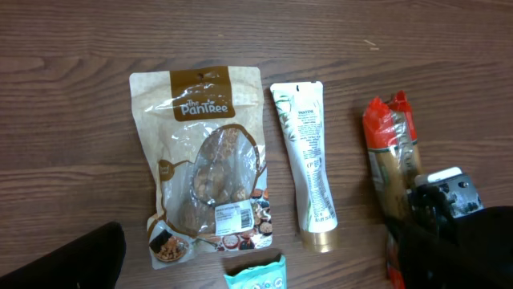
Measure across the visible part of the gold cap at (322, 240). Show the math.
Actual span ≈ 4.2 cm
Edge pixels: (302, 241), (337, 240)
Apparent span = √((337 - 302)² + (241 - 240)²) = 35 px
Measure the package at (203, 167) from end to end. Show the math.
Actual span ≈ 21.7 cm
Edge pixels: (195, 69), (210, 251)
Apparent span = √((210 - 195)² + (251 - 69)²) = 183 px
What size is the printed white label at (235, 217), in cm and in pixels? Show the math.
Actual span ≈ 4.5 cm
Edge pixels: (215, 221), (251, 214)
Apparent span = √((251 - 215)² + (221 - 214)²) = 37 px
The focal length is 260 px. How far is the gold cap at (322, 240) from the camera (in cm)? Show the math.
Depth = focal length × actual span / apparent span = 260 × 4.2 / 35 = 31.2 cm
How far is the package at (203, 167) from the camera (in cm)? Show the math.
Depth = focal length × actual span / apparent span = 260 × 21.7 / 183 = 30.8 cm
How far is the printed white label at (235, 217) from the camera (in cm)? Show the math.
Depth = focal length × actual span / apparent span = 260 × 4.5 / 37 = 31.6 cm
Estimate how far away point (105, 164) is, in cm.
30.5
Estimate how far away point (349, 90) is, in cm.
36.5
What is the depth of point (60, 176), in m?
0.30
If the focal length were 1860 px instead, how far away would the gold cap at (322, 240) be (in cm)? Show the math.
Depth = focal length × actual span / apparent span = 1860 × 4.2 / 35 = 223.2 cm
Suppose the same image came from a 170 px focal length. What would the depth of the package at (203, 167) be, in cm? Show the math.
Depth = focal length × actual span / apparent span = 170 × 21.7 / 183 = 20.2 cm
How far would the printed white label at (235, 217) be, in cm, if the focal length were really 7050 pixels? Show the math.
Depth = focal length × actual span / apparent span = 7050 × 4.5 / 37 = 857.4 cm
